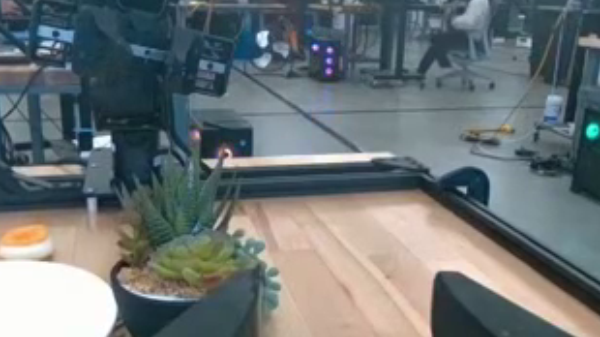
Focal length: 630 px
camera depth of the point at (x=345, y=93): 467.4 cm
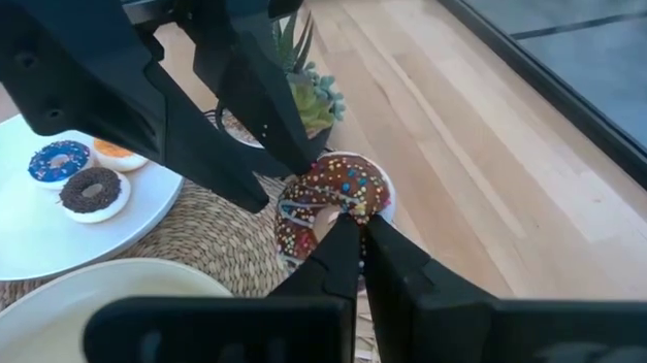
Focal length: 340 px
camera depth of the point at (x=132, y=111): 9.9 cm
